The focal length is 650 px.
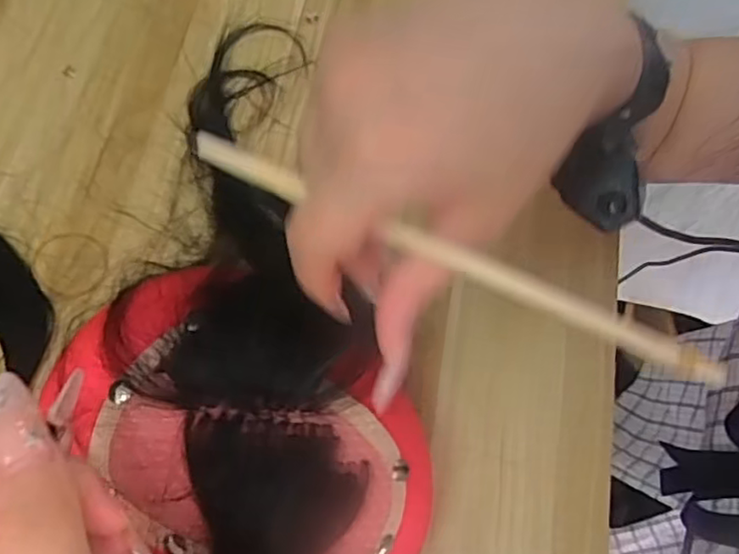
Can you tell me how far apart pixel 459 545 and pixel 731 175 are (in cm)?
24.6

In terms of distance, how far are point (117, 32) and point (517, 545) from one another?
0.46 metres

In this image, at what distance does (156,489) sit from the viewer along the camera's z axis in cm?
24.6

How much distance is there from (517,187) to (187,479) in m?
0.16

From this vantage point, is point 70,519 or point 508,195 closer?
point 70,519

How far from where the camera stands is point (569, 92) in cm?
20.0

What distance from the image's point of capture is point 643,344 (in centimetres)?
19.6

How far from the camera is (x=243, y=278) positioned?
0.30 m

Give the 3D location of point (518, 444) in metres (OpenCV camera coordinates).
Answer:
(0.084, 0.094, 0.358)

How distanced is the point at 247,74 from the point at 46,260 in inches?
7.38

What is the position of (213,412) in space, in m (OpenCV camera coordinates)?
(-0.060, 0.053, 0.253)

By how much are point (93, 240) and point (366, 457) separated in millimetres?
261

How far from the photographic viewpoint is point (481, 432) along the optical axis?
360 mm

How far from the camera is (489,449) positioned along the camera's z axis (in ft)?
1.17

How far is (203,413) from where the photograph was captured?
0.25 metres

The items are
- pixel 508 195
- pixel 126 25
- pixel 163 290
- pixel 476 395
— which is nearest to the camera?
pixel 508 195

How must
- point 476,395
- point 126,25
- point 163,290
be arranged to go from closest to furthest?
point 163,290 → point 476,395 → point 126,25

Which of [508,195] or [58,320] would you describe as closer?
[508,195]

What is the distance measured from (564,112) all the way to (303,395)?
0.15 meters

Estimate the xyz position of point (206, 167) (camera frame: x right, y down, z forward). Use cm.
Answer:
(-10.9, -7.3, 43.9)

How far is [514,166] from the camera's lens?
200mm

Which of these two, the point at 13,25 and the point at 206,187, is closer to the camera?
the point at 206,187

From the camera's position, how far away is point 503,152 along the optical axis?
7.74 inches
